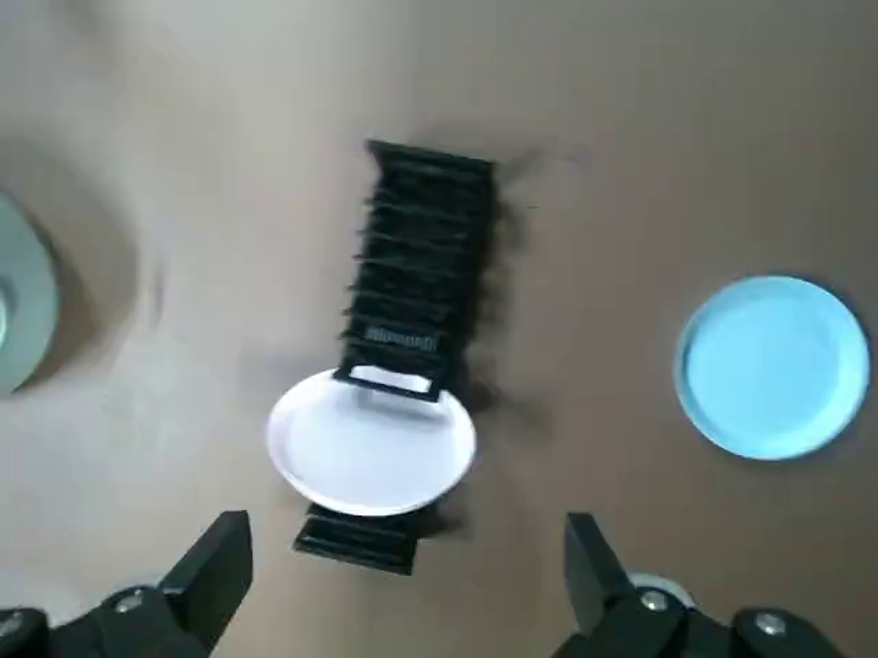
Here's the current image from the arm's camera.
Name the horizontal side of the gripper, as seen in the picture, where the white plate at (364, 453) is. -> Left.
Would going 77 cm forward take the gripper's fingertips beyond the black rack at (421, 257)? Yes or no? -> Yes.
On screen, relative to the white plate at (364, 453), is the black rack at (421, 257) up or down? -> Up.
